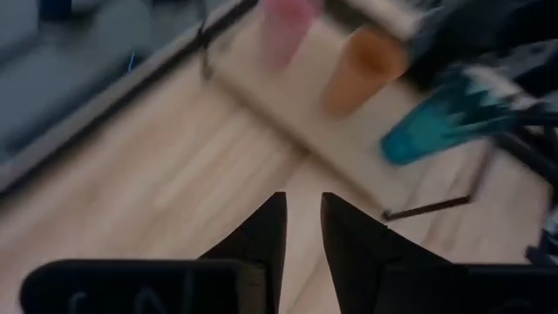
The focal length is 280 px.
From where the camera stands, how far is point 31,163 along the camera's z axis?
0.384 meters

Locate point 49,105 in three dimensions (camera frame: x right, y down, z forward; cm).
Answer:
(-35.5, -8.3, 42.7)

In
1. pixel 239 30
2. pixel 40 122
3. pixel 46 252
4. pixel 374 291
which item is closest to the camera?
pixel 374 291

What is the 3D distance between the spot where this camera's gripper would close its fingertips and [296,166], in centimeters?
37.1

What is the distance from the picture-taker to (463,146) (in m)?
0.580

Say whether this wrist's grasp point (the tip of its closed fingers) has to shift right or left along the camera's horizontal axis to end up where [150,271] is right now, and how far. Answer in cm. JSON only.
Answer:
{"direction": "left", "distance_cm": 2.6}

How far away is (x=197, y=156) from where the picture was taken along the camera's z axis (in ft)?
1.471

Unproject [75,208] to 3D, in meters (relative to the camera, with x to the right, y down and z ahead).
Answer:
(-0.284, 0.067, 0.386)

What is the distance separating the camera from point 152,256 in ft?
1.270

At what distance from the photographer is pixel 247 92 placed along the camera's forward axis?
1.512ft

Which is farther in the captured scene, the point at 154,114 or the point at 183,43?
the point at 183,43

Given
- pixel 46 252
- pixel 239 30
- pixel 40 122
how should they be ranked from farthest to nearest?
pixel 239 30, pixel 40 122, pixel 46 252

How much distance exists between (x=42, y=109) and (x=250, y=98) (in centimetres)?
31.6

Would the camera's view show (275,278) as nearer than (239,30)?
Yes

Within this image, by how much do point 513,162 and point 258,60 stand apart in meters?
0.574

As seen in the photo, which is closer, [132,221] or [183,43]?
[132,221]

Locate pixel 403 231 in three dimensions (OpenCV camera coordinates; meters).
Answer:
(0.211, 0.123, 0.485)

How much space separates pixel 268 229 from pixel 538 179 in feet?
2.496

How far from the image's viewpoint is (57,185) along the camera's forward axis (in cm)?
39.0

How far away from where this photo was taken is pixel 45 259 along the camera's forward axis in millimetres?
359

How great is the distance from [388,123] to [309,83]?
158 mm

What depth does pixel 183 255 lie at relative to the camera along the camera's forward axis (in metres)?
0.396

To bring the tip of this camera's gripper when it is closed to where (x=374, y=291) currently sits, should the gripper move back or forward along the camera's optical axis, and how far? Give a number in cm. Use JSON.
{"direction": "back", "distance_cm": 4.8}

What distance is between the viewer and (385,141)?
469 millimetres

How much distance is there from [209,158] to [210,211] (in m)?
0.085

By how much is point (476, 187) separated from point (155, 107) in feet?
2.015

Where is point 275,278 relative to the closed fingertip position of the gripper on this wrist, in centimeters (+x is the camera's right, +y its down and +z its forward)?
(-1.2, 1.1, -3.7)
